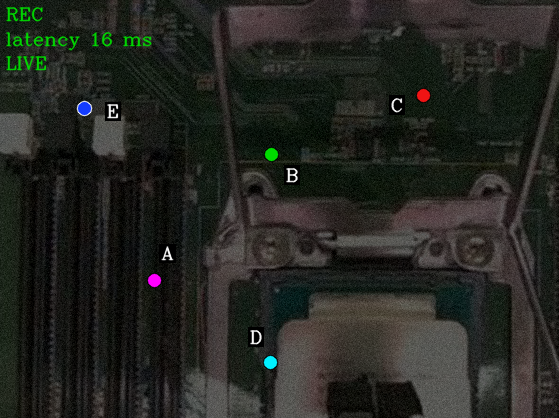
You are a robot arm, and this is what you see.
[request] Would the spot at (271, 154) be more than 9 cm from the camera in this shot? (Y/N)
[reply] Y
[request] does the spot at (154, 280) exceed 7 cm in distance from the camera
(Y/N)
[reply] Y
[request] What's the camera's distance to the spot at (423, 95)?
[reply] approx. 17.5 cm
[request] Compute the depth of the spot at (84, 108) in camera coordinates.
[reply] approx. 18.0 cm
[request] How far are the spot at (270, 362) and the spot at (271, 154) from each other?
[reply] approx. 4.8 cm
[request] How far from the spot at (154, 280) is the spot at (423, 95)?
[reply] approx. 7.7 cm
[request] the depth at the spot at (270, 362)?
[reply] approx. 17.7 cm
